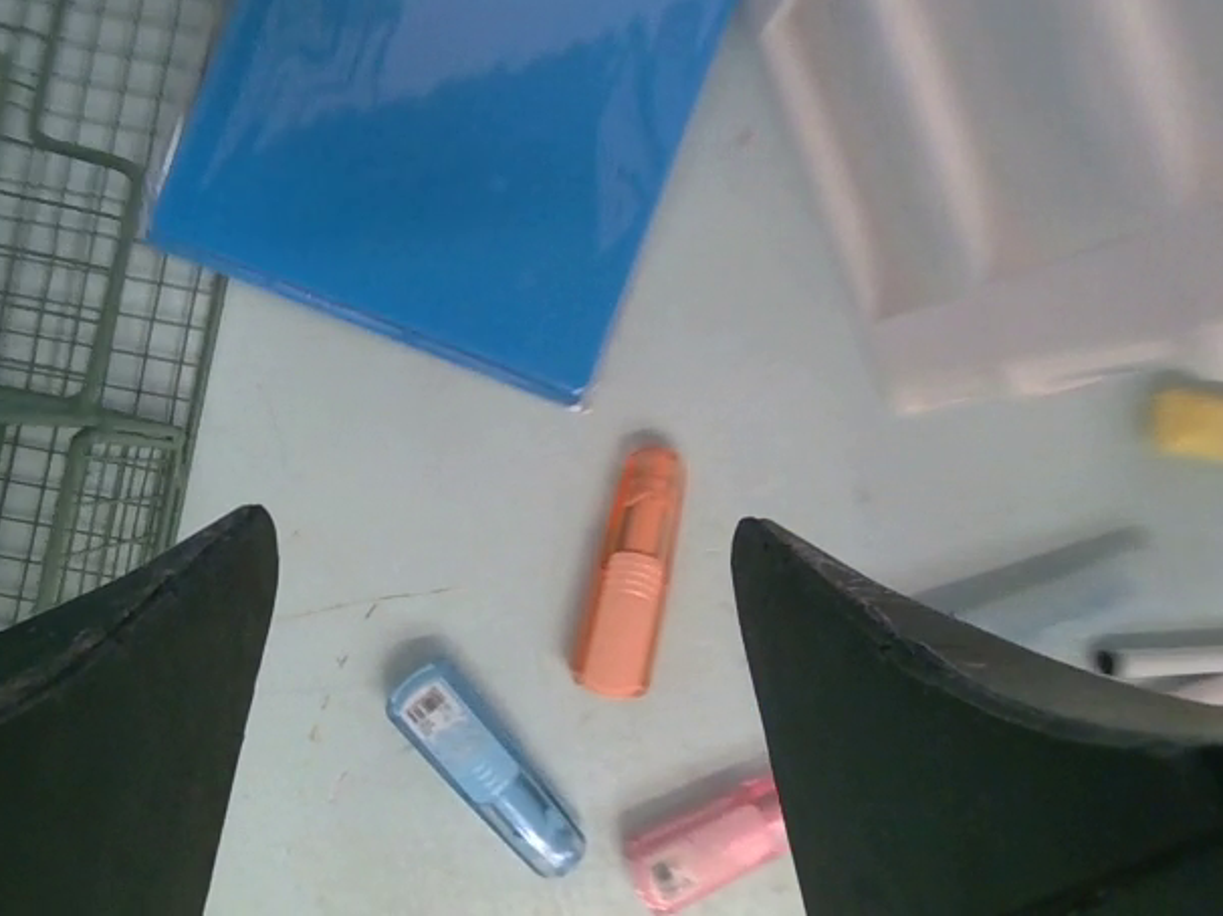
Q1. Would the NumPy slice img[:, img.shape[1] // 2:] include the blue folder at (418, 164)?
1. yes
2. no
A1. 2

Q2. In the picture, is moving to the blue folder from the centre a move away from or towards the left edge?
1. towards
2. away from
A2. 1

